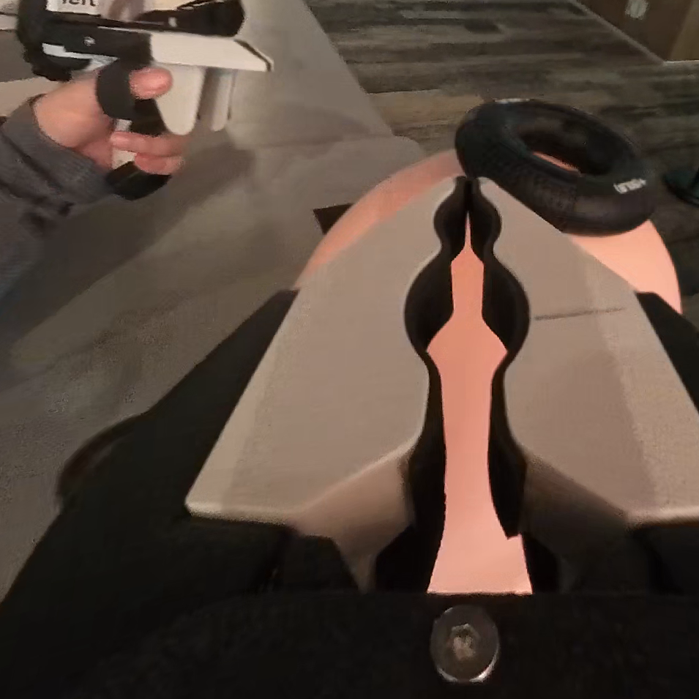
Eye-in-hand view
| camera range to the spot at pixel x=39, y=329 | 23 in |
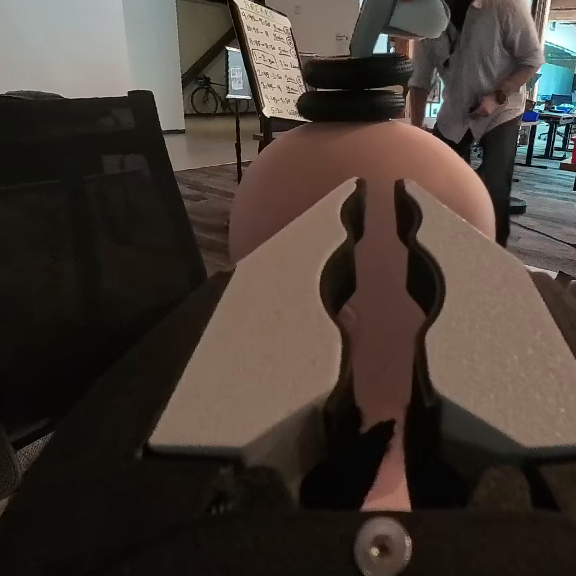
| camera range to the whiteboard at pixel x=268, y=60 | 47 in |
